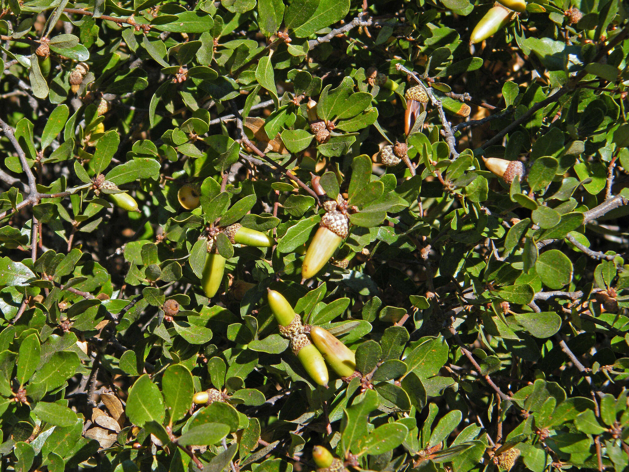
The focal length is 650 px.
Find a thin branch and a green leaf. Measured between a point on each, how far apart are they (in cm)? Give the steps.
Thin branch: pixel (440, 109), depth ≈ 27.3 cm
Green leaf: pixel (357, 422), depth ≈ 21.1 cm
Gap in the image plane ≈ 12.0 cm
Depth gap = 27.3 - 21.1 = 6.2 cm
Distance = sqrt(gap in the image plane^2 + depth gap^2) = sqrt(12.0^2 + 6.2^2) = 13.5 cm
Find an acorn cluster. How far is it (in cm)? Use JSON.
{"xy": [312, 343], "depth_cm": 24.1}
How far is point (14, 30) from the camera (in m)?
0.27
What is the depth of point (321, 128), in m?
0.26
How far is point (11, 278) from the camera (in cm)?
25.8
